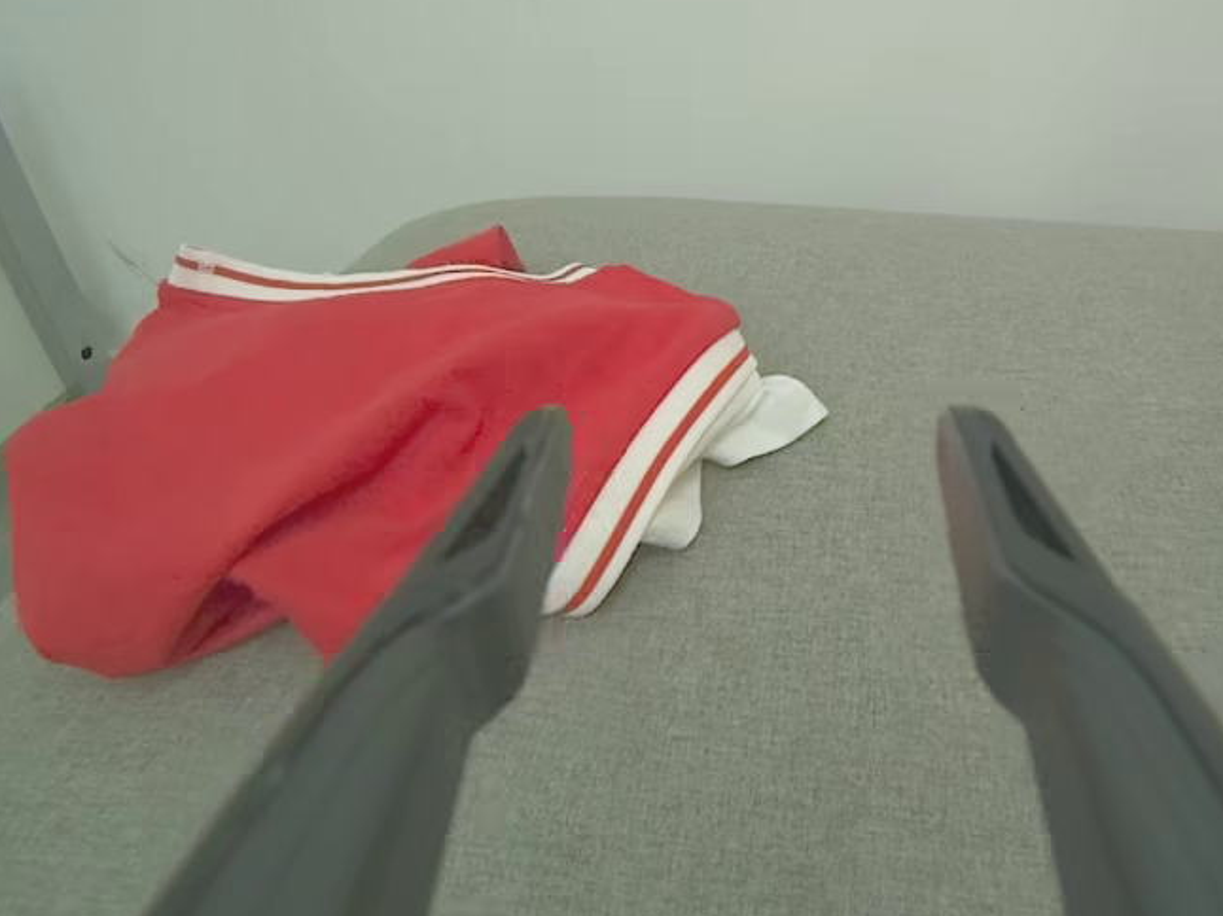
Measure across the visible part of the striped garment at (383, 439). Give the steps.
True size ≈ 23.7 cm
Edge pixels: (9, 479), (811, 394)
Size in pixels = √((811 - 9)² + (479 - 394)²) = 806 px
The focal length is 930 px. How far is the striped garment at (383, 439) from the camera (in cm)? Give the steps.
Distance from the camera = focal length × true size / size in pixels = 930 × 23.7 / 806 = 27.3 cm
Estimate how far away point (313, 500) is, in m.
0.253
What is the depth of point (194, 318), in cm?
33.4
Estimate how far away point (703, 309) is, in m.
0.321
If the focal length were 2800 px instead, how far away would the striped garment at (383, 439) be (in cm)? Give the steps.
Distance from the camera = focal length × true size / size in pixels = 2800 × 23.7 / 806 = 82.3 cm
